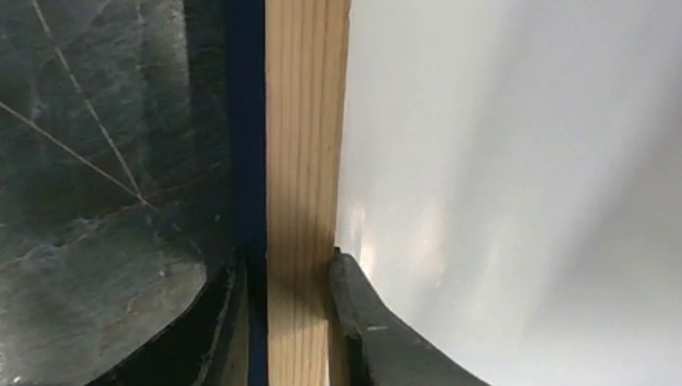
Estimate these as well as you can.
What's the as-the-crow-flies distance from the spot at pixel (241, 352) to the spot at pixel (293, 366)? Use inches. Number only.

2.9

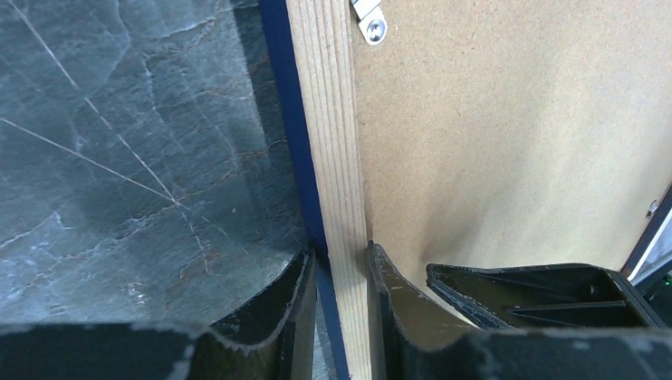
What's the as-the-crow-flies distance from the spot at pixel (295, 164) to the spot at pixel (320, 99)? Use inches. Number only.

1.1

